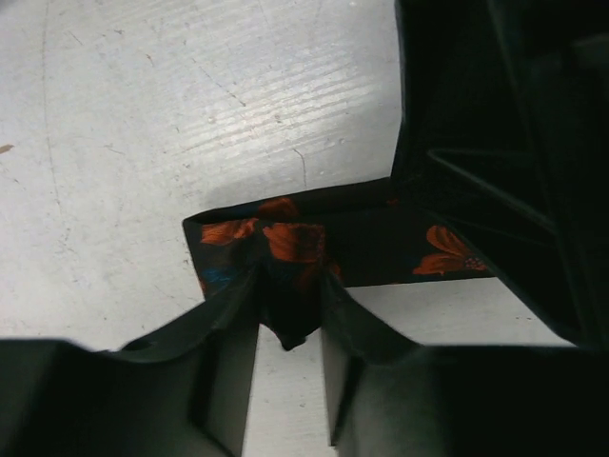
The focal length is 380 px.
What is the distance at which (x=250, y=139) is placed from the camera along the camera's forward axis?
17.0cm

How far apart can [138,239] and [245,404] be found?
11.8 centimetres

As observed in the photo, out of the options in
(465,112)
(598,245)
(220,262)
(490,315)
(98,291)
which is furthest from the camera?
(98,291)

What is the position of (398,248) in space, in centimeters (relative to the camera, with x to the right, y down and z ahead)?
(4.2, 0.7, 16.4)

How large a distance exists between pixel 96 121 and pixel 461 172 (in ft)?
0.559

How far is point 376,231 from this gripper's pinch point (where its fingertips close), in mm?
43

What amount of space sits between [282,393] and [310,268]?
4.25 inches

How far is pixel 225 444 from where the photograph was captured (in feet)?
0.272

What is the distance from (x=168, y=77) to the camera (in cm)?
16.8

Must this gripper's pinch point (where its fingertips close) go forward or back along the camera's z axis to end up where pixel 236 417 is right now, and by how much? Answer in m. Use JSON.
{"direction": "back", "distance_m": 0.055}

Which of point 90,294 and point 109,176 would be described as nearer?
point 109,176

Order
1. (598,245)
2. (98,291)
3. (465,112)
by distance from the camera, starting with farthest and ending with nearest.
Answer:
(98,291) > (465,112) > (598,245)

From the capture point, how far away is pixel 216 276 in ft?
0.508

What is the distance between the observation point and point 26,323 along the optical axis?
221mm

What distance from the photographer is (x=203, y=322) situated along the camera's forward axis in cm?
8.9

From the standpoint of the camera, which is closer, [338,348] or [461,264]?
[338,348]

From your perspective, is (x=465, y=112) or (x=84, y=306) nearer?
(x=465, y=112)

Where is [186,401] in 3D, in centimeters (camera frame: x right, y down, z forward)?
(-1.8, 2.6, 5.7)

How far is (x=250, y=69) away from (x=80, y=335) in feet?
0.586

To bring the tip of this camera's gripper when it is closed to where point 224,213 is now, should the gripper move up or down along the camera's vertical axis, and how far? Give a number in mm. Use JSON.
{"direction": "up", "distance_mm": 26}

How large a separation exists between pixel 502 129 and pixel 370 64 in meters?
0.103

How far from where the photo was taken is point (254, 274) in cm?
13.2

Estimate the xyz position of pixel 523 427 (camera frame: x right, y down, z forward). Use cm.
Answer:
(1.7, 1.5, 2.9)

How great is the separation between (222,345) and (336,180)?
0.349ft

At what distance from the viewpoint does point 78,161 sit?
0.187 metres

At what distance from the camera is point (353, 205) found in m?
0.165

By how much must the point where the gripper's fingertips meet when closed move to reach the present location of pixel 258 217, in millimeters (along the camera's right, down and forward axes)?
(-15, -24, 22)
